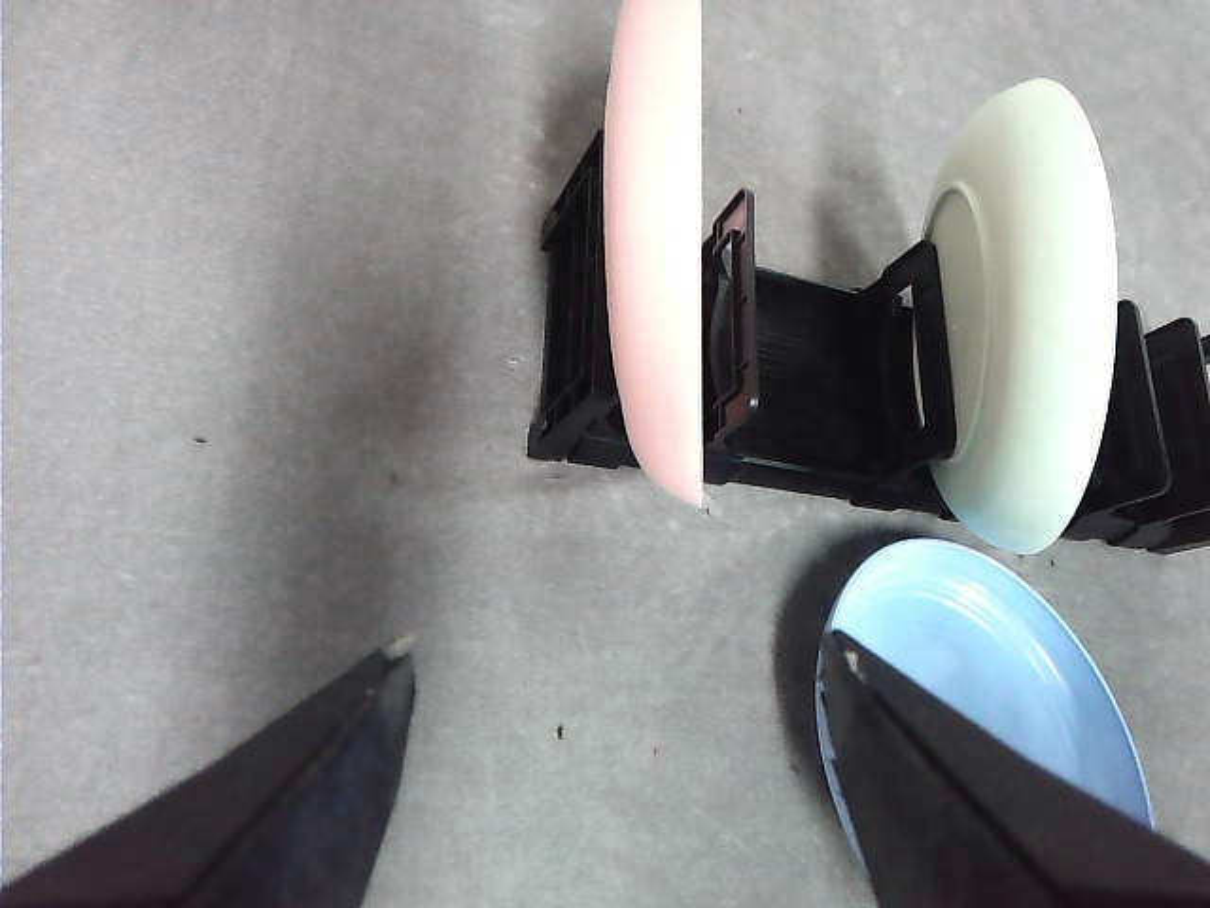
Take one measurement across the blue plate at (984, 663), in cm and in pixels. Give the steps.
Actual span: about 15.8 cm
Edges: (863, 564), (1131, 738)
Span in the image = sqrt((1131 - 863)^2 + (738 - 564)^2) = 320 px
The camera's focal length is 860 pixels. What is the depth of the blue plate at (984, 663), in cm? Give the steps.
Distance = focal length * actual span / span in the image = 860 * 15.8 / 320 = 42.5 cm
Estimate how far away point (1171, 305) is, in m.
0.60
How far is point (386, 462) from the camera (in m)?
0.36
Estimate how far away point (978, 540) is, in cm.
47.0
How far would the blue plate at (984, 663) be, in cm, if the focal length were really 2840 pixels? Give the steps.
Distance = focal length * actual span / span in the image = 2840 * 15.8 / 320 = 140.2 cm
